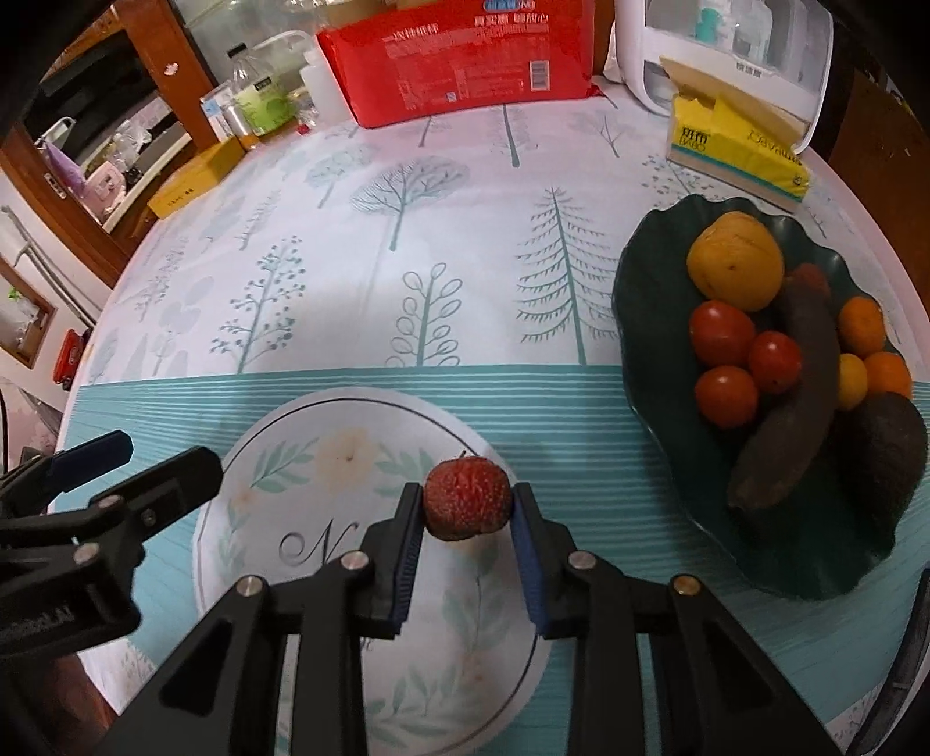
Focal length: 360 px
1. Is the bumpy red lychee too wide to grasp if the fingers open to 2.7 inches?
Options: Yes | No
No
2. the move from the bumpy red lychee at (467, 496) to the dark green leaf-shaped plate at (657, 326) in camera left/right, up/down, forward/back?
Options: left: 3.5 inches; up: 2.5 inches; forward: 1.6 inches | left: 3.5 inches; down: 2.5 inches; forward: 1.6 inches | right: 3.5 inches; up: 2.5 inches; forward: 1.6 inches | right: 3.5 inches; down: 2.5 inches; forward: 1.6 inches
right: 3.5 inches; up: 2.5 inches; forward: 1.6 inches
